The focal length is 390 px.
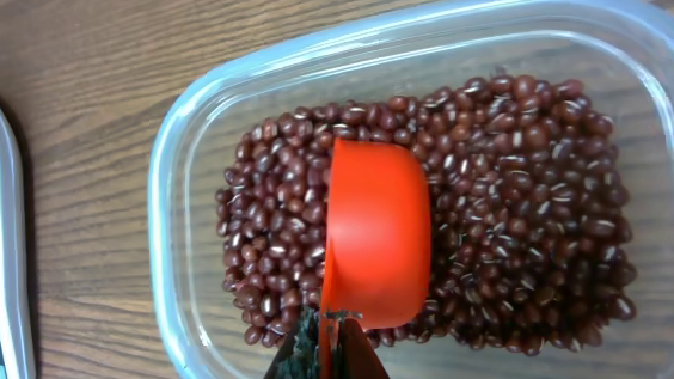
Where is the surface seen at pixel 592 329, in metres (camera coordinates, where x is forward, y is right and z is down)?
(0.114, 0.076, 0.042)

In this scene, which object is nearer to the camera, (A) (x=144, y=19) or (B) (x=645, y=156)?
(B) (x=645, y=156)

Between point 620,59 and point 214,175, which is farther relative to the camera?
point 214,175

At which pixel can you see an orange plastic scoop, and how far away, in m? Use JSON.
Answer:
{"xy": [377, 251], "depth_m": 0.113}

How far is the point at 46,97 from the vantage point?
0.871 feet

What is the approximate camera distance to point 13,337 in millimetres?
243

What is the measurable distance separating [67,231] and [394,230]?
0.785 feet

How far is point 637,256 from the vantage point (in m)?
0.142

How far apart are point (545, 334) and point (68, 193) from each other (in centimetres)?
28.0

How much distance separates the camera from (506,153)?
0.128 meters

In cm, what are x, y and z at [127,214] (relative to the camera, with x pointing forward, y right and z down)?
(23.5, -12.8, 1.5)

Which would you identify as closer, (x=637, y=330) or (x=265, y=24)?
(x=637, y=330)

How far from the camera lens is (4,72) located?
0.283 meters

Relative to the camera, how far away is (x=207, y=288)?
211 mm

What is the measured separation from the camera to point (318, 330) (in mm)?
83

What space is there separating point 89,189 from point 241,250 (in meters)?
0.158

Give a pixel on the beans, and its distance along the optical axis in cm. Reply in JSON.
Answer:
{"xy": [520, 222], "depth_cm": 12.8}

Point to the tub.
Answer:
[187, 162]

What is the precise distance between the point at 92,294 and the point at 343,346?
9.07 inches

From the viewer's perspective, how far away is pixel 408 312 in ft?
0.390
